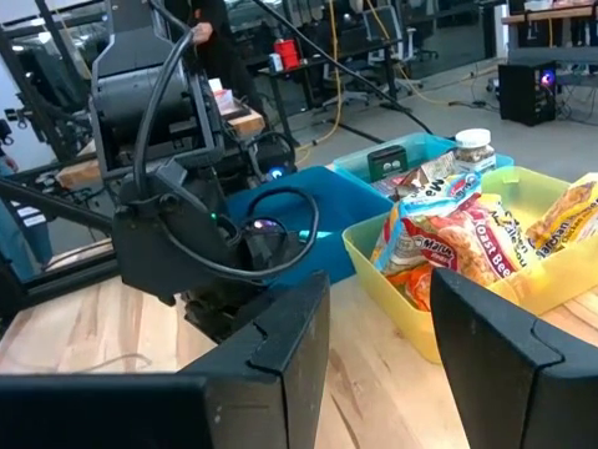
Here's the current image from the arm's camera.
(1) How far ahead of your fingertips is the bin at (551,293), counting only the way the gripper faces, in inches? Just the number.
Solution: 8.9
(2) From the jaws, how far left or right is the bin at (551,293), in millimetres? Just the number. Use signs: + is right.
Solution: 173
